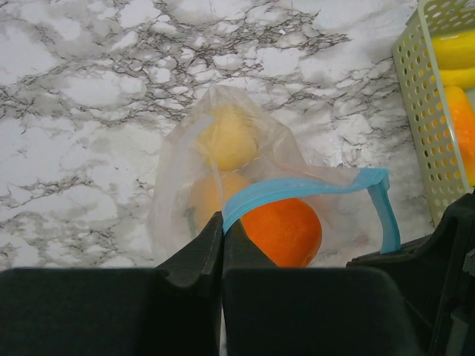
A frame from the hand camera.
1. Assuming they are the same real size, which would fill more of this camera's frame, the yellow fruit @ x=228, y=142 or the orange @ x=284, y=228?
The orange.
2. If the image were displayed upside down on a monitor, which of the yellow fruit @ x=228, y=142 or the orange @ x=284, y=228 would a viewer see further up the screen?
The orange.
